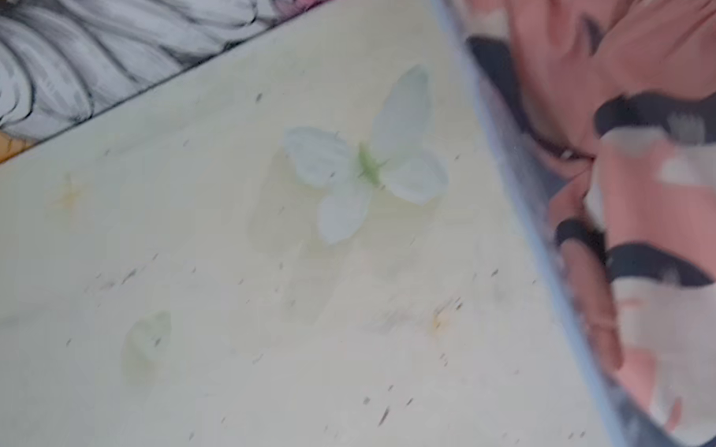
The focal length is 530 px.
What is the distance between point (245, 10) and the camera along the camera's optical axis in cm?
41.7

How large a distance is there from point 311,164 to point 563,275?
0.681ft

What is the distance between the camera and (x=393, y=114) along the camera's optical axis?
13.55 inches

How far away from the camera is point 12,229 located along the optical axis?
0.49m

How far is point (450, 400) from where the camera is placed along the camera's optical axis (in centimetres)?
28.1

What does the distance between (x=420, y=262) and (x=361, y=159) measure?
0.07 metres

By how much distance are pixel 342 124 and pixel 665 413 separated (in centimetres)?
25.5

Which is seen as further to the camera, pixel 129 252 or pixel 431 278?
pixel 129 252

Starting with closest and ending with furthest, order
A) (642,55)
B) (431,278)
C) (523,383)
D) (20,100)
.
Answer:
(642,55)
(523,383)
(431,278)
(20,100)

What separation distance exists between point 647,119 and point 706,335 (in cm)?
8.1

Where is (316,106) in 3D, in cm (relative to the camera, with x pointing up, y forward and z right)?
(6.8, 37.4, -2.2)

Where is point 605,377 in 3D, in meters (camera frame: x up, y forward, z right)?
(-0.052, 0.174, 0.089)

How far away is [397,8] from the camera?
36.1 centimetres

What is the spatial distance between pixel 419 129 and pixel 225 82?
0.510 feet

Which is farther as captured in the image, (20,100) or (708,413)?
(20,100)

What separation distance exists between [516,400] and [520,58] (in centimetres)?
15.9

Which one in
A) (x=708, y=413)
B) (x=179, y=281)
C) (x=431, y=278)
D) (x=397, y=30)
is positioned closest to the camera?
(x=708, y=413)

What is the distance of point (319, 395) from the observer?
12.70 inches

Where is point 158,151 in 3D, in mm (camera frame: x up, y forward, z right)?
(43, 434, -134)

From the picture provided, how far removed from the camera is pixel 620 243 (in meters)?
0.19

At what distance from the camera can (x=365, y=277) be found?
0.33 metres

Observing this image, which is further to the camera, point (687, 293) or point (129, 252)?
point (129, 252)

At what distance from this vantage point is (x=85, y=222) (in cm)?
45.3
